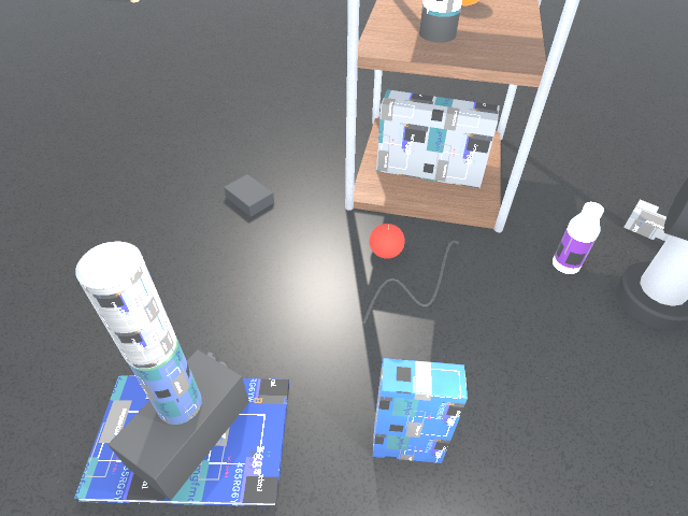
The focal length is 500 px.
Q: what is distance of point (x=71, y=57) to the camera
Round it.
A: 142 centimeters
Q: what is distance of point (x=445, y=109) to the camera
Round it.
A: 93 centimeters
Q: what is distance of the can near (x=127, y=302) to the camera
Round it.
A: 43 centimeters
Q: what is distance of point (x=476, y=203) to the camera
Round it.
A: 98 centimeters
Q: what is distance of the box near (x=435, y=138) to the camera
Round it.
A: 96 centimeters
Q: what is distance of point (x=19, y=263) to the camera
Round it.
A: 89 centimeters
Q: Depth to point (x=363, y=173), please. Round it.
A: 105 centimeters
Q: How far is point (x=411, y=138) from me, looking through this camera? Round it.
A: 97 centimeters
